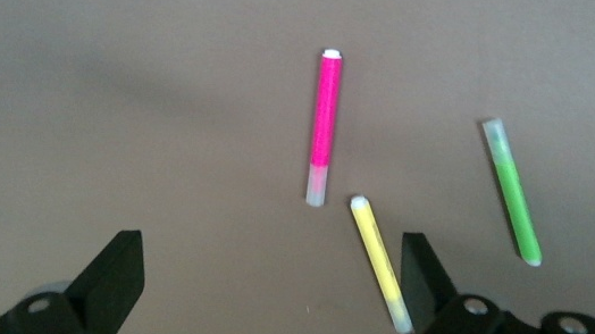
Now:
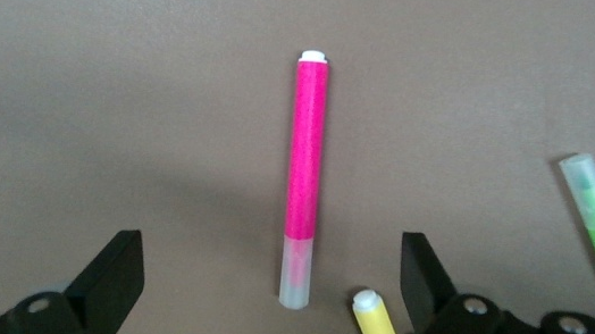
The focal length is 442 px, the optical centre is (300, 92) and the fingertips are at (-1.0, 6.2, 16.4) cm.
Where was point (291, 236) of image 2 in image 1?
[314, 164]
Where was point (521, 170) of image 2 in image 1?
[458, 126]
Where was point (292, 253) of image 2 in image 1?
[314, 174]
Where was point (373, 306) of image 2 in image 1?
[363, 205]
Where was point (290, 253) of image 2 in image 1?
[313, 174]
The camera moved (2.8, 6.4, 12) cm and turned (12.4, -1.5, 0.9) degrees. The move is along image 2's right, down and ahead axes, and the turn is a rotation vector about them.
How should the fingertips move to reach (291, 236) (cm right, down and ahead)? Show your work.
Same point in image 1: (314, 164)
Lens distortion: small
With the camera's turn undone = (314, 164) rotated by (-12.4, 1.5, -0.9) degrees = (329, 267)
Parallax in x = 329 - 291 = 38 px
Pixels from centre = 329 - 300 = 29 px
Depth = (focal length * move right - pixels from centre * move ahead) / parallax = (442 * 2.8 - 29 * 12) / 38 = (1237.6 - 348) / 38 = 889.6 / 38 = 23.4 cm
Right of the camera = (x - centre x) * depth / focal length = (291 - 300) * 23.4 / 442 = -0.5 cm
Down from the camera = (y - centre y) * depth / focal length = (236 - 92) * 23.4 / 442 = 7.6 cm
Offset = (right, down, depth) - fingertips = (-0.5, 7.6, 23.4) - (-1.0, 6.2, 16.4) = (0.5, 1.4, 7.0) cm
Is that point where the fingertips would close? no
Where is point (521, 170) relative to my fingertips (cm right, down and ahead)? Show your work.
Same point in image 1: (458, 126)
Lens distortion: small
With the camera's turn undone = (458, 126) rotated by (-12.4, 1.5, -0.9) degrees = (479, 224)
Parallax in y = 224 - 170 = 54 px
Pixels from centre = 224 - 92 = 132 px
Depth = (focal length * move down - pixels from centre * move ahead) / parallax = (442 * 6.4 - 132 * 12) / 54 = (2828.8 - 1584) / 54 = 1244.8 / 54 = 23.1 cm
Right of the camera: about 11.7 cm
Down from the camera: about 4.2 cm
Offset = (right, down, depth) - fingertips = (11.7, 4.2, 23.1) - (-1.0, 6.2, 16.4) = (12.7, -2.0, 6.7) cm
Is that point where the fingertips would close? no
